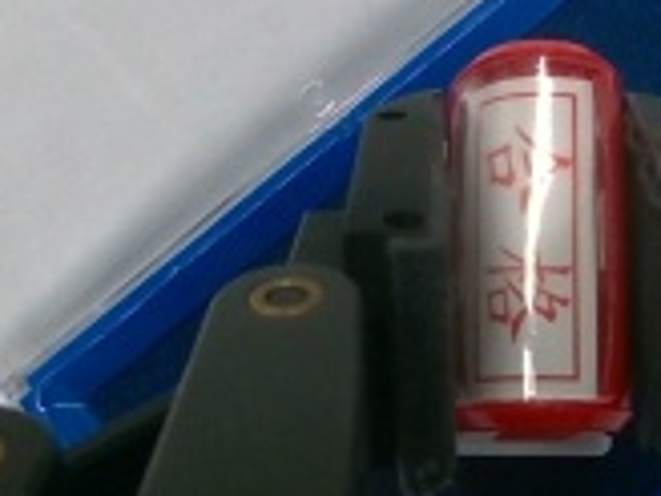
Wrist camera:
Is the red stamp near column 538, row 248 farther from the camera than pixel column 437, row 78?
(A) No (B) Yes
(A)
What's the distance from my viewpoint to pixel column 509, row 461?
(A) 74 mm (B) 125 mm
(B)
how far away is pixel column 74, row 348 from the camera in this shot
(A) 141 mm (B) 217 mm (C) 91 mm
(A)
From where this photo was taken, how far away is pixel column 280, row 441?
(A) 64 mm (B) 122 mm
(A)
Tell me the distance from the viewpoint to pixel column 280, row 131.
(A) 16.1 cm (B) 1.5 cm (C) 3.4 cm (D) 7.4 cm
(A)
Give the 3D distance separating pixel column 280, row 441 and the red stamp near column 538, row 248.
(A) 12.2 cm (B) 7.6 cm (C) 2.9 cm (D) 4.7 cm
(D)
